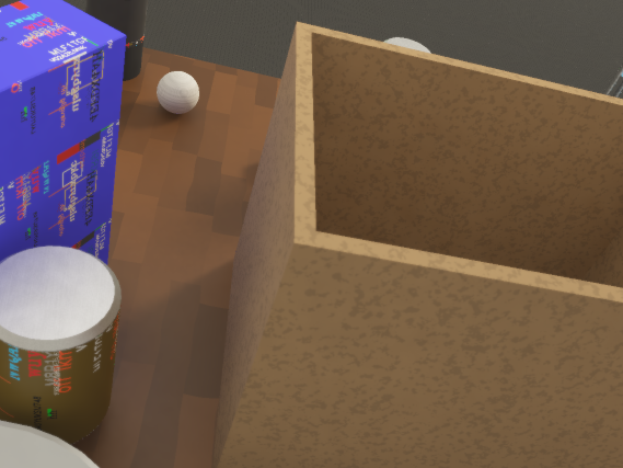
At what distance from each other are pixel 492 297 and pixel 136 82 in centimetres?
52.8

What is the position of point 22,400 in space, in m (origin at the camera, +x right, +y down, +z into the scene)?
(-0.160, 0.092, 0.370)

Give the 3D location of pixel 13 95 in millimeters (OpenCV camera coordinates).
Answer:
(-149, -69, 333)

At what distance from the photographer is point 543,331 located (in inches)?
12.52

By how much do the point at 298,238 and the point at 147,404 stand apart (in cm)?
23.1

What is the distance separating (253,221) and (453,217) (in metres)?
0.165

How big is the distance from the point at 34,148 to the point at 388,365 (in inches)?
8.86

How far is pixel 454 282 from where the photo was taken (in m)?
0.294

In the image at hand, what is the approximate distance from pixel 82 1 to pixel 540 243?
259.3 centimetres

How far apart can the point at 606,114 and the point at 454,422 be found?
0.785ft

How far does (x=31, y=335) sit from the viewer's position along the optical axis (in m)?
0.339

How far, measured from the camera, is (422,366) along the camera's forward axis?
336 millimetres

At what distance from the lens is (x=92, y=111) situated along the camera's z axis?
400 mm

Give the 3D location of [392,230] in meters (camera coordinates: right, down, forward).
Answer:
(0.064, -0.003, 0.534)

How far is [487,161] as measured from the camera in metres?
0.488

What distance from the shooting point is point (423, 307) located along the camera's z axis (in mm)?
305

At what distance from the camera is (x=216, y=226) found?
0.590m

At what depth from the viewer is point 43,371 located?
0.351 meters
